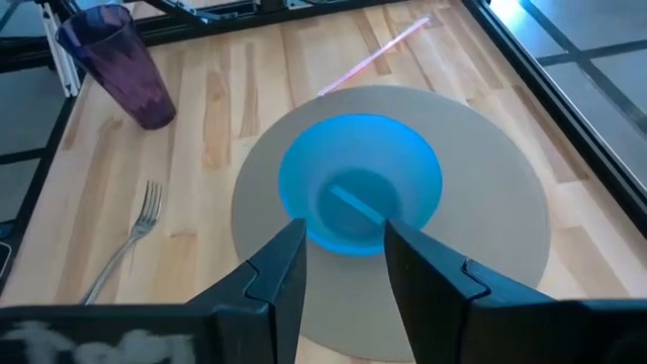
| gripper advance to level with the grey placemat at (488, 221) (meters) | 0.235 |
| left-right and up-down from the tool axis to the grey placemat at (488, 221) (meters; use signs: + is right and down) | [0.179, 0.121] |
